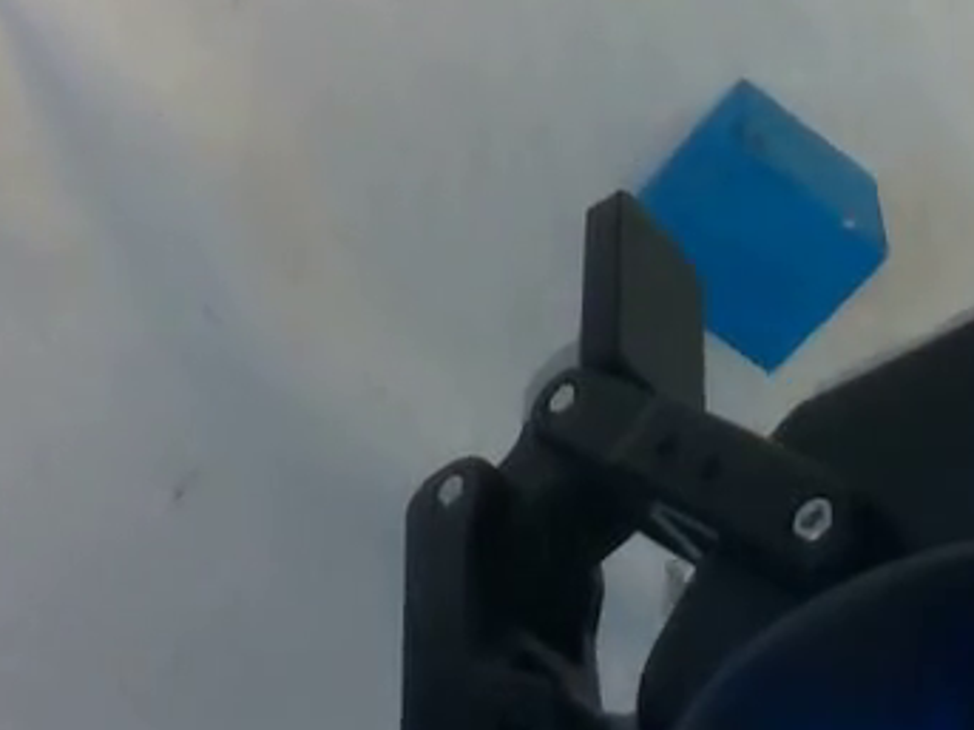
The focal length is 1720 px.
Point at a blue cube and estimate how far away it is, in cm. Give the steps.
Pixel: (773, 217)
Edge pixels: (682, 146), (839, 302)
Apparent span = √((839 - 682)² + (302 - 146)²) = 221 px
Actual span ≈ 6.0 cm
Depth = focal length × actual span / apparent span = 1720 × 6.0 / 221 = 46.7 cm
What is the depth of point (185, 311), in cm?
51.1
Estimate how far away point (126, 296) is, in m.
0.51
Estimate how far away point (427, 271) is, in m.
0.50
